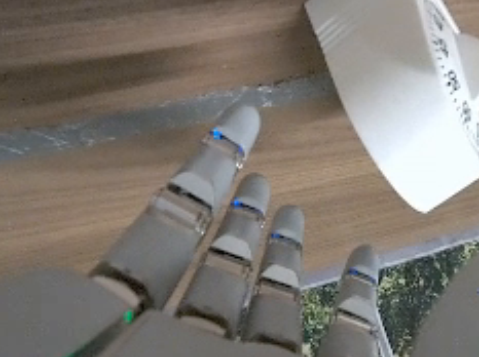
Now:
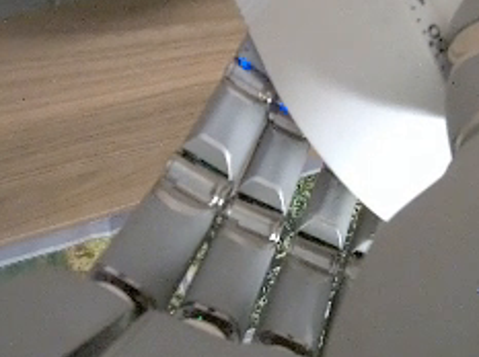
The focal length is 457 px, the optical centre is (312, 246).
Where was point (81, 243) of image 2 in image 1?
hidden
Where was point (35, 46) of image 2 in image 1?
[64, 178]
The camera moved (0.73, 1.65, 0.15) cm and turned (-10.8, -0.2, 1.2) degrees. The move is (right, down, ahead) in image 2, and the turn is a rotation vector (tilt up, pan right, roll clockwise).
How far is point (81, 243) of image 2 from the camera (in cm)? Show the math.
Same point in image 1: hidden, so can't triangulate
Estimated depth ≈ 42.2 cm
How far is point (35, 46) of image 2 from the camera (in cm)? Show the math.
Same point in image 1: (64, 178)
Lens distortion: small, but non-square pixels can throw off triangulation
Estimated depth ≈ 20.7 cm
